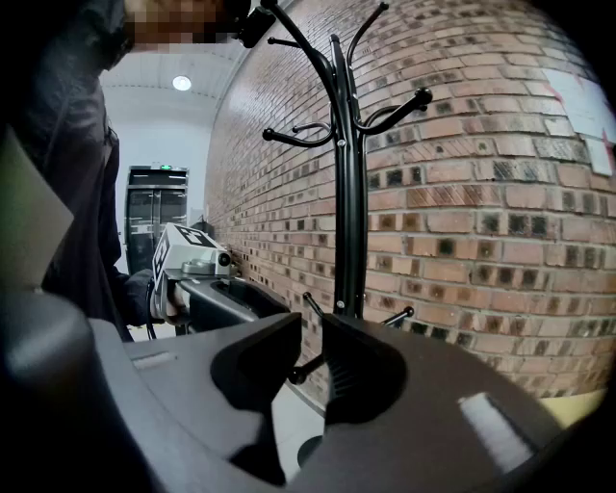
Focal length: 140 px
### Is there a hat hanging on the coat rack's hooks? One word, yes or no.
No

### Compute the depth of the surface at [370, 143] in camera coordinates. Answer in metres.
0.385 meters

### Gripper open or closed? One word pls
Open

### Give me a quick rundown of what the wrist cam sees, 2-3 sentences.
A black coat stand with curved, ball-tipped hooks stands in front of a brick wall, with the dark gripper jaws in the foreground. On the left is a person in dark clothing, next to a second gripper-like device with a black-and-white marker on it. Dark double doors with a green lit sign above them are in the background.

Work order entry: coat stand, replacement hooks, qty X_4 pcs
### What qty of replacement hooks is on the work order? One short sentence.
The work order lists X_4 pcs of replacement hooks.

